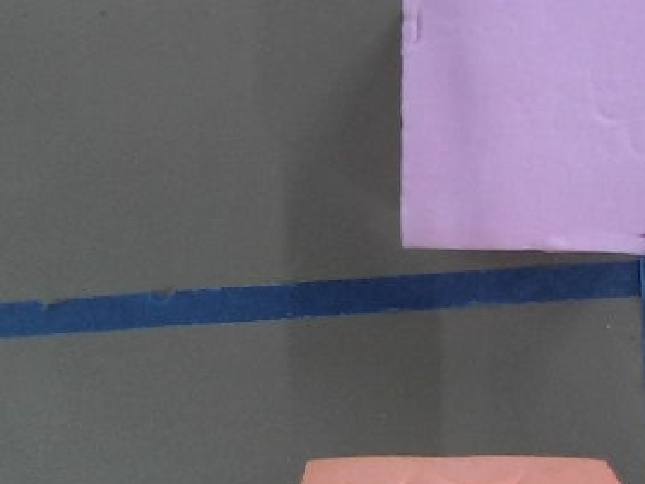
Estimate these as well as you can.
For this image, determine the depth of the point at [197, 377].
The camera sees the point at [197, 377] at a depth of 22.5 cm.
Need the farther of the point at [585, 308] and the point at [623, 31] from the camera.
When the point at [585, 308] and the point at [623, 31] are compared by camera distance, the farther is the point at [585, 308].
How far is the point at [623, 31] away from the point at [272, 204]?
The estimated distance from the point at [272, 204] to the point at [623, 31] is 10.5 cm.
